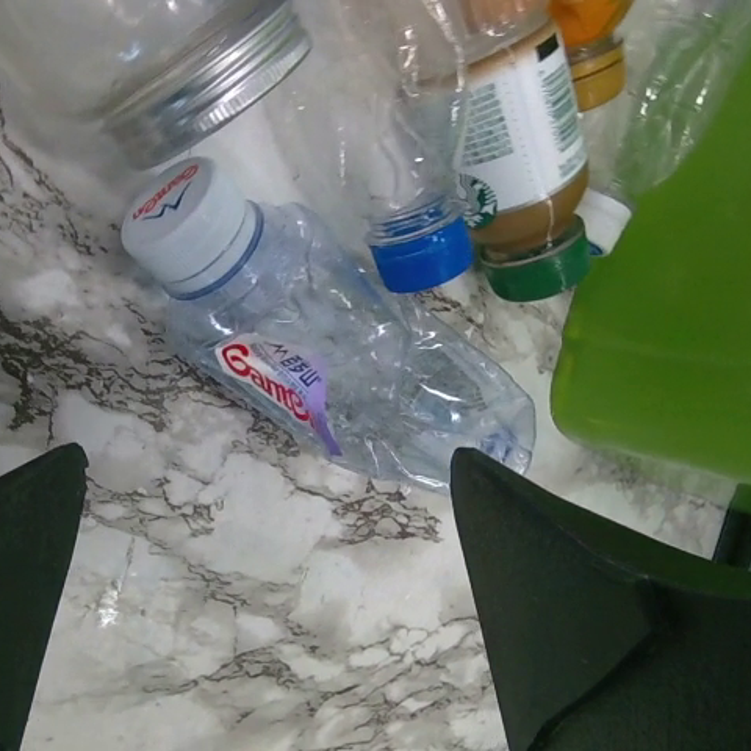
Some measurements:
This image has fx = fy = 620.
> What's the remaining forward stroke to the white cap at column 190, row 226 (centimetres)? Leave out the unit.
3.9
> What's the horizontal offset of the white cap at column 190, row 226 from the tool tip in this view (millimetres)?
left by 18
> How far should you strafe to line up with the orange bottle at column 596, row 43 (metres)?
right by 0.118
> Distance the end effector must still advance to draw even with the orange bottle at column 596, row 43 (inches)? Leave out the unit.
6.2
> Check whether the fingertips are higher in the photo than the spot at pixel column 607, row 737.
yes
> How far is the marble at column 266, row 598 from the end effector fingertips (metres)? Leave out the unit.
0.101
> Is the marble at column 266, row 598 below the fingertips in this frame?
yes
